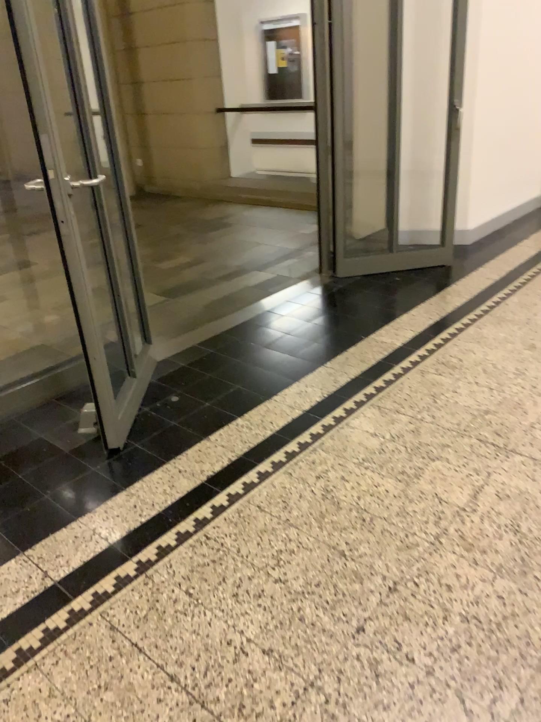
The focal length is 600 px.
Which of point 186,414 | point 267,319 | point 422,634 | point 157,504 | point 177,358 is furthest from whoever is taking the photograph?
point 267,319

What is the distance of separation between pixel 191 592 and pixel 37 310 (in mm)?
2827

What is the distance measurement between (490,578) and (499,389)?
1124 millimetres

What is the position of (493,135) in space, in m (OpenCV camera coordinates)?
(1.66, -1.62, 4.46)

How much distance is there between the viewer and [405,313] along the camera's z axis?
11.6 feet

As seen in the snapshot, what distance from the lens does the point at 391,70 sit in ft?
14.1

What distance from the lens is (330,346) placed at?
3.17 metres

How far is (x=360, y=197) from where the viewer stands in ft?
15.9

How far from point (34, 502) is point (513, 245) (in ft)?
12.5

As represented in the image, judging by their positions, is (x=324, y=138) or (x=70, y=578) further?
(x=324, y=138)

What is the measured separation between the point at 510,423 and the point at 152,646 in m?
1.59

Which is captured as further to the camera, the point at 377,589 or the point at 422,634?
the point at 377,589

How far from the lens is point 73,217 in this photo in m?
2.04

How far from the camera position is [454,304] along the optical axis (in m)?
3.58

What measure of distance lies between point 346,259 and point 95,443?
2477 millimetres

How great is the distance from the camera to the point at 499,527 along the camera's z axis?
1.90 metres

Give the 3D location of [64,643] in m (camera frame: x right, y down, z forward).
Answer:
(-0.55, 0.78, 1.62)

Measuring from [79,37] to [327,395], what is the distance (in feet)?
5.70

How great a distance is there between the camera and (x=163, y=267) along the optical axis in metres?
4.67

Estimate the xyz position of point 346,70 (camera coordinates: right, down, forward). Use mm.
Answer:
(537, -1963, 4176)

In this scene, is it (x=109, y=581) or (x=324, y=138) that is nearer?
(x=109, y=581)

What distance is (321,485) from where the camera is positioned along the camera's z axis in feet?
7.05

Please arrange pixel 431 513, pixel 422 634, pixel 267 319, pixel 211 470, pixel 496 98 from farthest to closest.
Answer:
1. pixel 496 98
2. pixel 267 319
3. pixel 211 470
4. pixel 431 513
5. pixel 422 634
